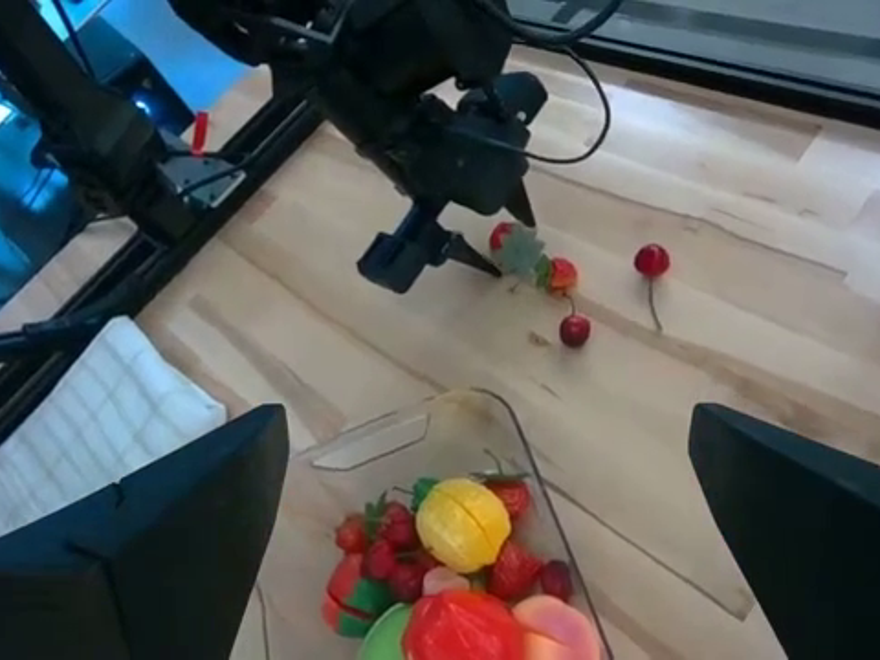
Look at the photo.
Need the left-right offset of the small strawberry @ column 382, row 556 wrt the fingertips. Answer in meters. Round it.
0.05 m to the left, more or less.
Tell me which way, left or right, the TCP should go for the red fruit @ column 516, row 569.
Looks like right.
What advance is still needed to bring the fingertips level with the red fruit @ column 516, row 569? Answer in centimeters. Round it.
18 cm forward.
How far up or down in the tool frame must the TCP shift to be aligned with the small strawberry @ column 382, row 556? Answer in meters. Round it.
You'd move 0.20 m down.
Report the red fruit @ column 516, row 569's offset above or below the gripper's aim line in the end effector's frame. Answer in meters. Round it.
Move the gripper 0.20 m down.
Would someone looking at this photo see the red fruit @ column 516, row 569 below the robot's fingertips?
Yes.
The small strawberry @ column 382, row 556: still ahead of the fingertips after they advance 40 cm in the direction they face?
No.
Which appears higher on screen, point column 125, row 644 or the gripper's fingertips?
The gripper's fingertips are higher in the shot.
